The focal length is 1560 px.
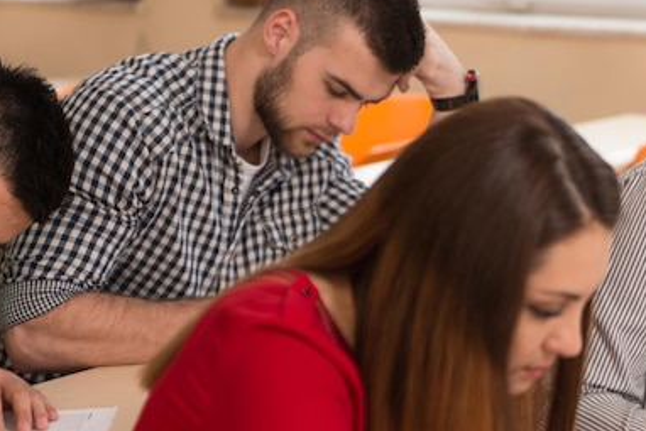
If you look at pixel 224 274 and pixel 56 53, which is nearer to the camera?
pixel 224 274

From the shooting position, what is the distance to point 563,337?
1.46 meters

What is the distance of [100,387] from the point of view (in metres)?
2.45

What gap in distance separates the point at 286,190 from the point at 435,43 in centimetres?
66

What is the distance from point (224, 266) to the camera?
9.19ft

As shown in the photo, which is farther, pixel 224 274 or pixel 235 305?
pixel 224 274

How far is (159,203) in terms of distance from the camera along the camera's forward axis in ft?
8.87

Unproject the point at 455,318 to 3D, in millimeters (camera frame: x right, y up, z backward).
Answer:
(120, -94, -1412)

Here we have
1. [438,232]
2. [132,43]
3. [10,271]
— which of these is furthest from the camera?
[132,43]

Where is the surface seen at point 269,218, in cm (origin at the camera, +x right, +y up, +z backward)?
(-10, -1, -286)

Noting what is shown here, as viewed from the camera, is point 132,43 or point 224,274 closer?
point 224,274

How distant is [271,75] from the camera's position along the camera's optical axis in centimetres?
279

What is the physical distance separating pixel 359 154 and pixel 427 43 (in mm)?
1270

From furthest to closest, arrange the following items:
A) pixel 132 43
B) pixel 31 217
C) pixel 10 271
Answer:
pixel 132 43
pixel 10 271
pixel 31 217

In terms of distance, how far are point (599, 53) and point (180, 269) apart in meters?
2.38

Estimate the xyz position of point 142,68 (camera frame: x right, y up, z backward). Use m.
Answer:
(-0.32, 0.26, -2.78)

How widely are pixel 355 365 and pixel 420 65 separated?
1689mm

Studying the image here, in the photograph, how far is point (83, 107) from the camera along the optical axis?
2.67m

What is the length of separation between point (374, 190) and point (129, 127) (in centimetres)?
126

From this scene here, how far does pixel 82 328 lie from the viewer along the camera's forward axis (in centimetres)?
258

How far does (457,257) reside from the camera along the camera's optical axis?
139cm

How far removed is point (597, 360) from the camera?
2.00m

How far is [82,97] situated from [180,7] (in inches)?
123
